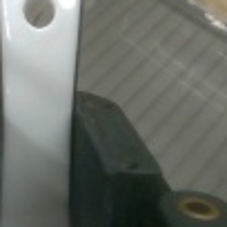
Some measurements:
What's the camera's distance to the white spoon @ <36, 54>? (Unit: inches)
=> 3.3 in
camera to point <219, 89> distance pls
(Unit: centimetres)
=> 29.0 cm
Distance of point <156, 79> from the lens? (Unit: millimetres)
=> 286 mm
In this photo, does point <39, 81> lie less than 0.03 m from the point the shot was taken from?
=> no
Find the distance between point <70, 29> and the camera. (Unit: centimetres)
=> 8.3 cm
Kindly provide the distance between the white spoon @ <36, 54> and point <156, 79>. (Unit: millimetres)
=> 207 mm
